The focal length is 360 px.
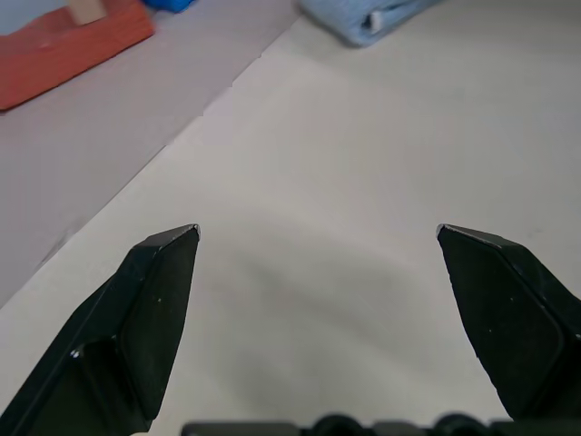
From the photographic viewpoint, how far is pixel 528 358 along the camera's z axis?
66 millimetres

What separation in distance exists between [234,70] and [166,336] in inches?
12.66

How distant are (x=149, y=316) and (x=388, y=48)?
30.5 cm

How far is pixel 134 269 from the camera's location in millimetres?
69

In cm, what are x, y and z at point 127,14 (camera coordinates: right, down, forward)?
(-18.8, -23.9, 41.4)

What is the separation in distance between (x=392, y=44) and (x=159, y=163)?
222mm

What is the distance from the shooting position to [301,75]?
0.311m

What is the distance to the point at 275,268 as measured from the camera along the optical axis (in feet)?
0.618

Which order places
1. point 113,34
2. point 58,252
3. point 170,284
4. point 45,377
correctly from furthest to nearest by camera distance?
point 113,34, point 58,252, point 170,284, point 45,377

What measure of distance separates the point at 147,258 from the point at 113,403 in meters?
0.026

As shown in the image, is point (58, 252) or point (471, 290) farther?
point (58, 252)

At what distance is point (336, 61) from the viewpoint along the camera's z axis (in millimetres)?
309

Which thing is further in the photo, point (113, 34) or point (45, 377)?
point (113, 34)

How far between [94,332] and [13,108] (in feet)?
1.707

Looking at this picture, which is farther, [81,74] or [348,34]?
[81,74]

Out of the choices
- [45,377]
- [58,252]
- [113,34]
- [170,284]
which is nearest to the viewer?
[45,377]

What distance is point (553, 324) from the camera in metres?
0.060

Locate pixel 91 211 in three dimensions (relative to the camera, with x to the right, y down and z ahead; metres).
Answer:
(-0.163, -0.007, 0.295)

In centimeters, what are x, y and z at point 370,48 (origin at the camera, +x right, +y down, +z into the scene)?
(7.0, -14.7, 30.7)

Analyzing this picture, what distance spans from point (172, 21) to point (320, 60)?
246 mm

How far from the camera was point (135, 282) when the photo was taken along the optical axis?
2.61 inches

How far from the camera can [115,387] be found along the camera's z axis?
6.2cm

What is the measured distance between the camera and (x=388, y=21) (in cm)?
31.1
